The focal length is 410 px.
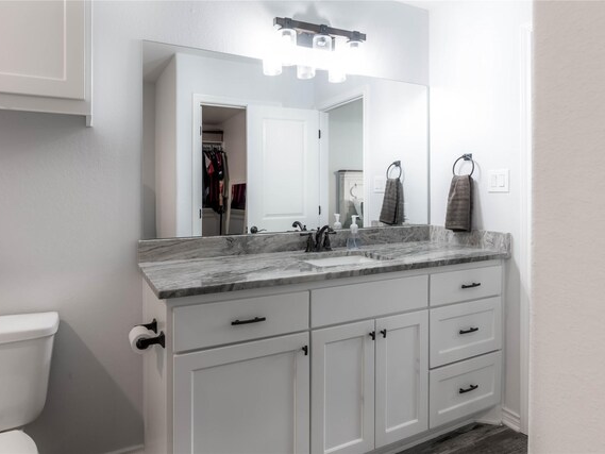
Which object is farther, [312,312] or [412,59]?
[412,59]

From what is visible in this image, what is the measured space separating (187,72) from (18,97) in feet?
2.52

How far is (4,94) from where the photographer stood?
4.39 ft

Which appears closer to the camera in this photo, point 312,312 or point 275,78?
point 312,312

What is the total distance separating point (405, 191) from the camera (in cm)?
266

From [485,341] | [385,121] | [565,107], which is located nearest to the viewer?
[565,107]

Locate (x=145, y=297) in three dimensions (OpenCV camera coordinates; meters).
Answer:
(-0.70, 0.31, 1.80)

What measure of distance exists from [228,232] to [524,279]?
5.09 feet

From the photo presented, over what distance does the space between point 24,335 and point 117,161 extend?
0.78 m

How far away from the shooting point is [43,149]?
1.64 metres

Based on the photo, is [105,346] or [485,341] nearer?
[105,346]

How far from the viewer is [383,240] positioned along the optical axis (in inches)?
100

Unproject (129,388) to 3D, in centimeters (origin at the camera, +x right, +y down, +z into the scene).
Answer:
(-78, 72, 182)

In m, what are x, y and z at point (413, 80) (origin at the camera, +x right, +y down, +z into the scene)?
(0.70, -0.93, 2.64)

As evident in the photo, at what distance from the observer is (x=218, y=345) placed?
141 centimetres

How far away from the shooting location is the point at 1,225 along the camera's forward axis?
5.21ft

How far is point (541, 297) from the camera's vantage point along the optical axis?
0.46 meters

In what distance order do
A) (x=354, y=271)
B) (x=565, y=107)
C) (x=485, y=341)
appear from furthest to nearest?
(x=485, y=341)
(x=354, y=271)
(x=565, y=107)

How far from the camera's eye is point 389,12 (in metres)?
2.53

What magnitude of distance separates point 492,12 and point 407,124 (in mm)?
738

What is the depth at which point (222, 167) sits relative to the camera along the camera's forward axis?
2036 millimetres

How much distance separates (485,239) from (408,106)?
3.13 ft

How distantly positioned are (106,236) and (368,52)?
5.92 ft
